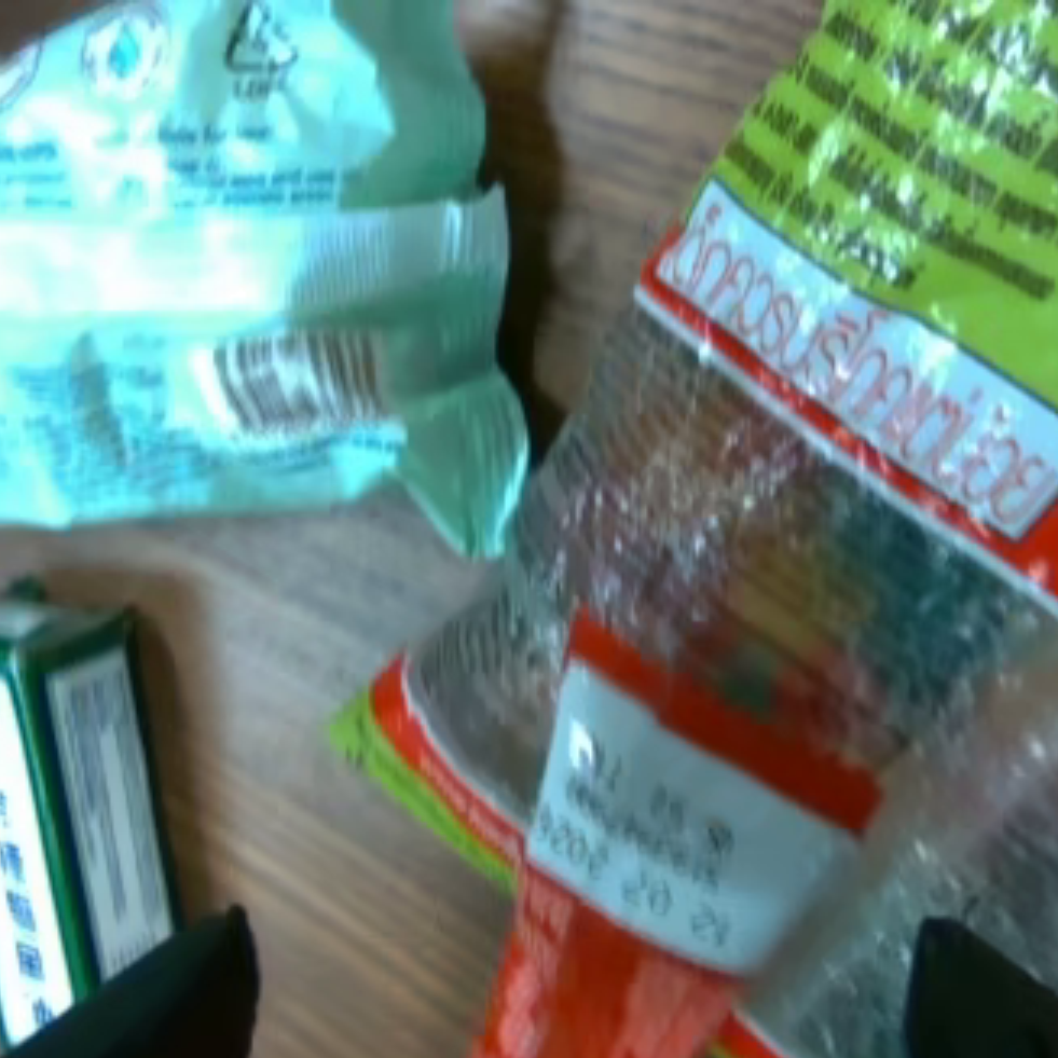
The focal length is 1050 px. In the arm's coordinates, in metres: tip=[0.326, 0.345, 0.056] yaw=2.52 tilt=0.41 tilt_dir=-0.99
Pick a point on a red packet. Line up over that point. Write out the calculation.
Red packet: pixel (700, 820)
Going straight down, the gripper lands at: (661, 837)
Error right in the picture: about 0.004 m
Error up in the picture: about 0.003 m
Picture right, in the arm's axes = (cos(yaw), sin(yaw)) = (cos(2.52), sin(2.52)) = (-0.813, 0.582)
Picture up, in the arm's axes = (-sin(yaw), cos(yaw)) = (-0.582, -0.813)
Move = error right * picture right + error up * picture up = 0.004 * (-0.813, 0.582) + 0.003 * (-0.582, -0.813) = (-0.005, 0.000) m
New position = tip + move = (0.326, 0.345) + (-0.005, 0.000) = (0.321, 0.345) m
Distance to move = sqrt((-0.005)^2 + 0.000^2) = 0.005 m
Lined up to begin with (within 0.02 m)? 0.005 < 0.02, so yes
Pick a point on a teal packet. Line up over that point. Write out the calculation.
Teal packet: pixel (160, 241)
Going straight down, the gripper lands at: (661, 837)
Error right in the picture: about -0.069 m
Error up in the picture: about 0.064 m
Picture right, in the arm's axes = (cos(yaw), sin(yaw)) = (cos(2.52), sin(2.52)) = (-0.813, 0.582)
Picture up, in the arm's axes = (-sin(yaw), cos(yaw)) = (-0.582, -0.813)
Move = error right * picture right + error up * picture up = -0.069 * (-0.813, 0.582) + 0.064 * (-0.582, -0.813) = (0.019, -0.092) m
New position = tip + move = (0.326, 0.345) + (0.019, -0.092) = (0.345, 0.253) m
Distance to move = sqrt(0.019^2 + (-0.092)^2) = 0.094 m
Lined up to begin with (within 0.02 m)? 0.094 >= 0.02, so no
